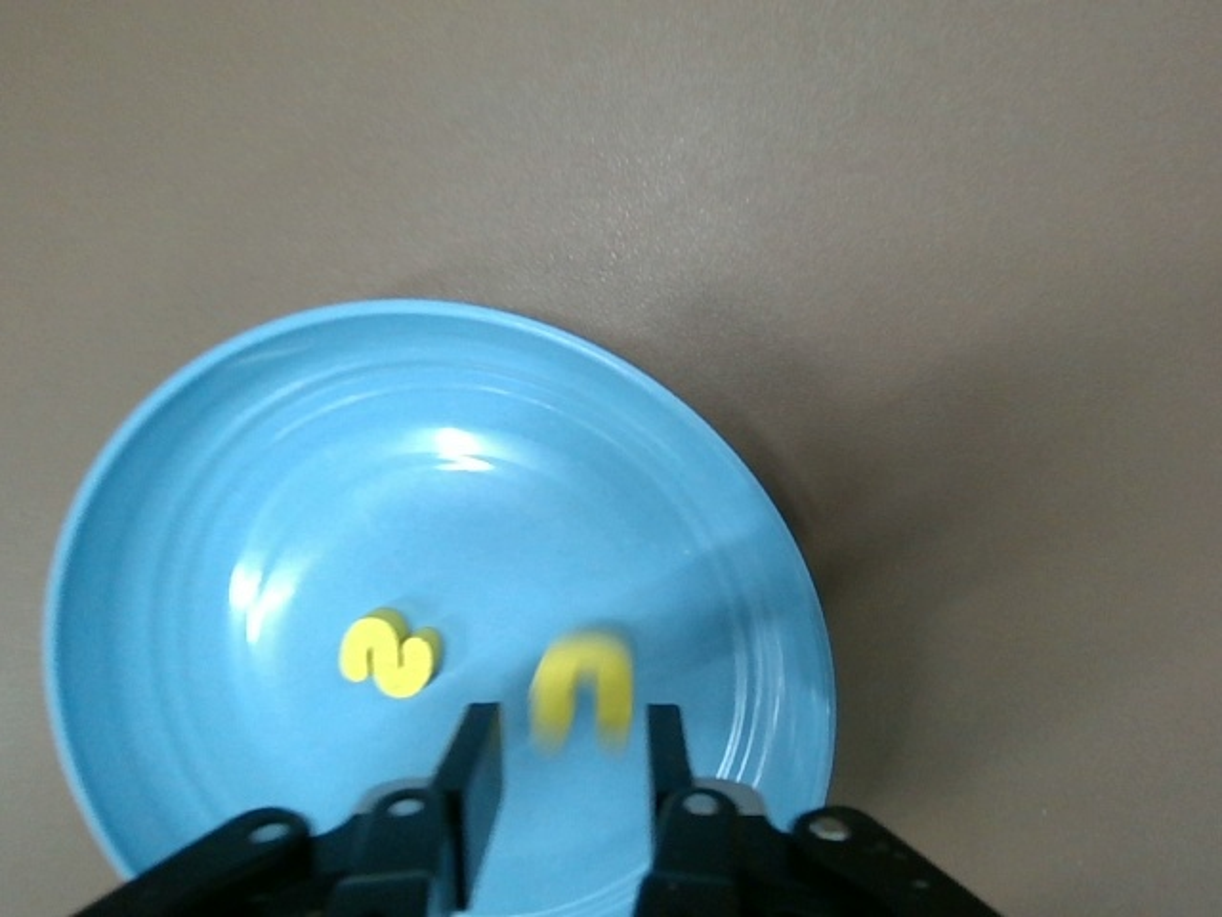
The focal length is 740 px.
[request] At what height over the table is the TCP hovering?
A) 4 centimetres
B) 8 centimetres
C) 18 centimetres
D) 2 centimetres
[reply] A) 4 centimetres
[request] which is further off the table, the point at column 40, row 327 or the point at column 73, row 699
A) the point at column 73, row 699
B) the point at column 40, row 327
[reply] A) the point at column 73, row 699
